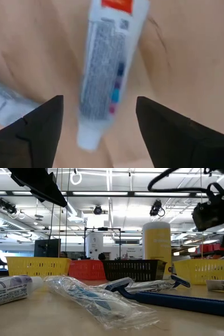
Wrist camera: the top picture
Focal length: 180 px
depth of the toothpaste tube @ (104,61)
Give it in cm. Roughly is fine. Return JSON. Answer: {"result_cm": 11}
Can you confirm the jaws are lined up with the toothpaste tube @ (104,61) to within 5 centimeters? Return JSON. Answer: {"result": true}
